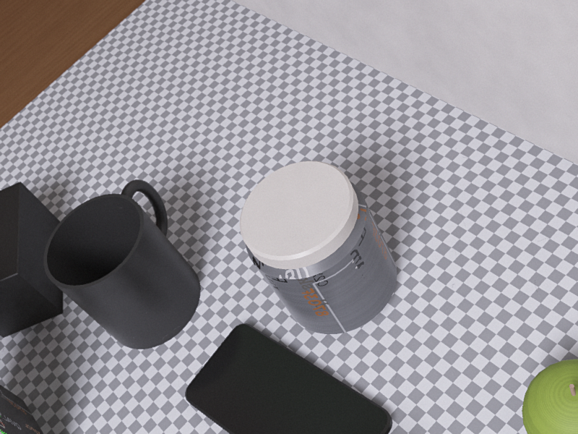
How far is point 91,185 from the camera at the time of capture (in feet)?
2.666

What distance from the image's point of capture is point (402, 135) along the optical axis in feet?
2.304

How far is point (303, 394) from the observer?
0.584 m

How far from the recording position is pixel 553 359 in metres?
0.541

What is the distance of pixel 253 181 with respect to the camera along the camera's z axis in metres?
0.734

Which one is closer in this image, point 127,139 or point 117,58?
point 127,139

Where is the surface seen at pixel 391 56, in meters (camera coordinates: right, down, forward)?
(0.088, -0.138, 0.720)

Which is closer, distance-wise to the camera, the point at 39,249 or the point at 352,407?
the point at 352,407

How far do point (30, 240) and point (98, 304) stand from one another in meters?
0.140

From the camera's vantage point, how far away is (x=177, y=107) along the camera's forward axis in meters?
0.834

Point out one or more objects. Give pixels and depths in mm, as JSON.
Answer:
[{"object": "phone", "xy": [277, 392], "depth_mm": 592}, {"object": "mug", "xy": [139, 283], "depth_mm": 615}]

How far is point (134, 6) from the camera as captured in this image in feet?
8.705

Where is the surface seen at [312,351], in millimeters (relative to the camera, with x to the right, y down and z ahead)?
(17, 99, 611)

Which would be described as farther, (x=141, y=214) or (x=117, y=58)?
(x=117, y=58)

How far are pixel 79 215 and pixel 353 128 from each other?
0.805 feet

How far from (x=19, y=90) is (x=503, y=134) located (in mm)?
2225

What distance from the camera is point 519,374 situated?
0.544m

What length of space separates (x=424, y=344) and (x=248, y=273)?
6.50 inches
